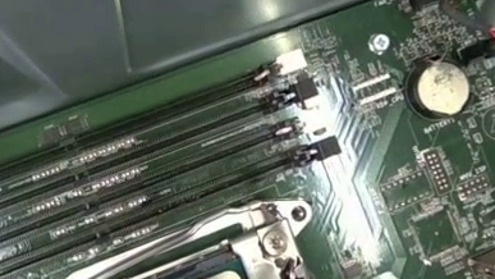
<question>Estimate the width of the round coin battery: is it below 51mm? (Y/N)</question>
<answer>Y</answer>
<question>Does the round coin battery need to be pushed right or left to be horizontally centred in the photo?</question>
<answer>left</answer>
